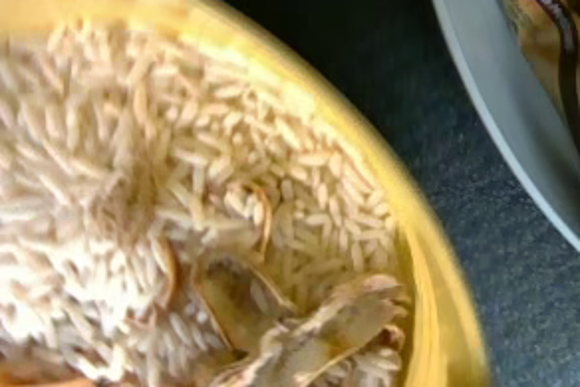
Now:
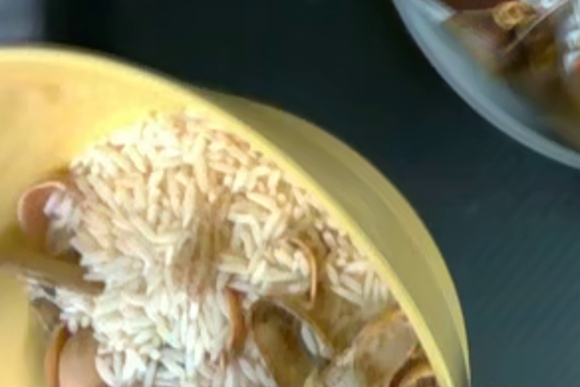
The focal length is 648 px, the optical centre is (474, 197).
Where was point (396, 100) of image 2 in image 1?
[335, 20]
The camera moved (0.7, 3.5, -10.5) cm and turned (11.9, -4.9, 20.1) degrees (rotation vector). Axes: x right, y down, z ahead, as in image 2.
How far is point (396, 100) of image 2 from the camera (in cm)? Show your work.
Match in image 1: (335, 20)
Lens distortion: small
With the camera's turn undone = (335, 20) rotated by (-11.9, 4.9, -20.1) degrees = (367, 204)
Shift in y = 204 - 100 = 104 px
Pixels from centre = 204 - 197 = 7 px
Depth = (focal length × move down - pixels from centre × move ahead) / shift = (648 × 3.5 - 7 × (-10.5)) / 104 = (2268 - (-73.5)) / 104 = 2341.5 / 104 = 22.5 cm
